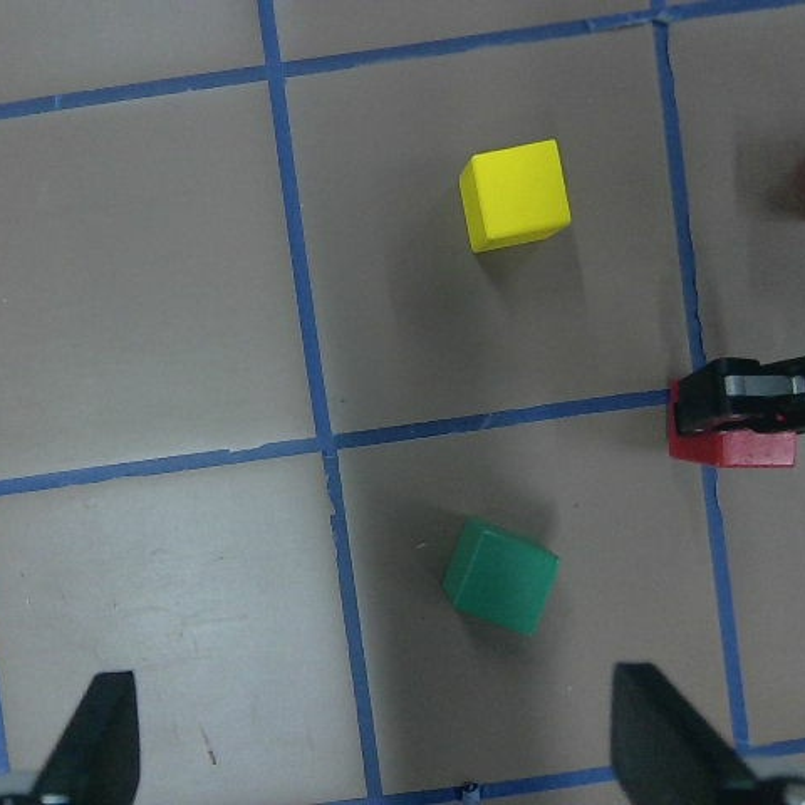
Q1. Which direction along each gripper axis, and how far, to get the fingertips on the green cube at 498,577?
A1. right: 9.5 centimetres, down: 7.4 centimetres, forward: 28.2 centimetres

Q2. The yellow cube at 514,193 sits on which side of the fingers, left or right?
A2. right

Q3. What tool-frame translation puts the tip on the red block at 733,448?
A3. right: 22.5 centimetres, up: 0.2 centimetres, forward: 28.1 centimetres

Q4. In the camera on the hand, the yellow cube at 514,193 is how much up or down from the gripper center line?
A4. up: 14.5 centimetres

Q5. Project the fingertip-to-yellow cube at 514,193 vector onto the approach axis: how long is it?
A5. 30.0 centimetres

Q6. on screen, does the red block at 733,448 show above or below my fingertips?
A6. above

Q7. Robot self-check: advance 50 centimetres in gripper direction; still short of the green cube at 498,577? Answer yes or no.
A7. no

